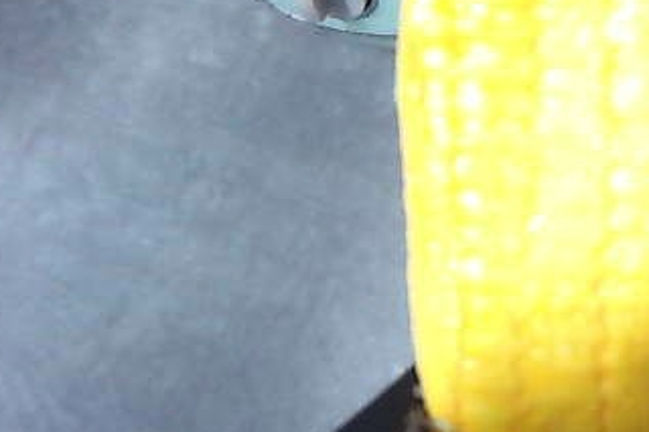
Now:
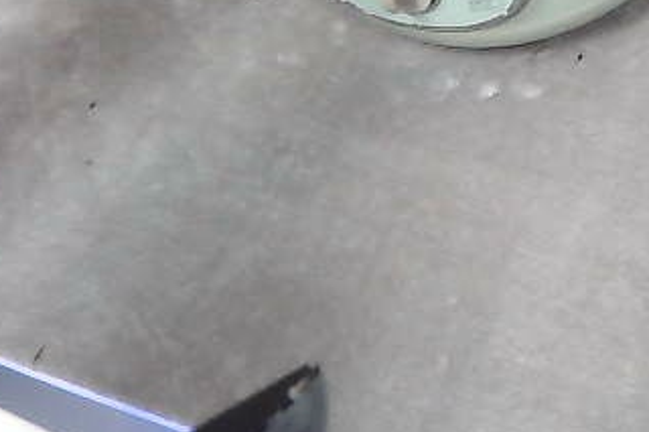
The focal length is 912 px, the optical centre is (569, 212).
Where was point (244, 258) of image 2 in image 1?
[150, 309]
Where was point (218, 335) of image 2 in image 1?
[119, 407]
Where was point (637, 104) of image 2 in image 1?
hidden
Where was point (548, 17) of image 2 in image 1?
hidden
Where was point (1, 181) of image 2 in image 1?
out of view
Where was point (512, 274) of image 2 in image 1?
hidden
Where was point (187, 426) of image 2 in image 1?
out of view
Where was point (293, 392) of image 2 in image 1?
on the gripper
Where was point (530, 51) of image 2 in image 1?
hidden
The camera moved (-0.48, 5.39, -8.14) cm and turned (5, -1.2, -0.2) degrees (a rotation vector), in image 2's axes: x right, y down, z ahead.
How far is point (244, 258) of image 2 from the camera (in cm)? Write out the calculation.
Same point in image 1: (150, 309)
Lens distortion: small
Without the rotation = (150, 309) rotated by (-5, 1.2, 0.2) degrees = (167, 388)
Parallax in y = 388 − 258 = 130 px
Pixels from centre = 388 − 212 = 176 px
Depth = (focal length × move down − pixels from centre × move ahead) / parallax = (912 × 5.39 − 176 × (-8.14)) / 130 = (4915.68 − (-1432.64)) / 130 = 6348.32 / 130 = 48.8 cm
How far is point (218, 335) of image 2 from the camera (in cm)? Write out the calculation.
Same point in image 1: (119, 407)
Lens distortion: small
Without the rotation = (119, 407) rotated by (-5, 1.2, 0.2) degrees = (132, 488)
Parallax in y = 488 − 335 = 153 px
Pixels from centre = 488 − 212 = 276 px
Depth = (focal length × move down − pixels from centre × move ahead) / parallax = (912 × 5.39 − 276 × (-8.14)) / 153 = (4915.68 − (-2246.64)) / 153 = 7162.32 / 153 = 46.8 cm
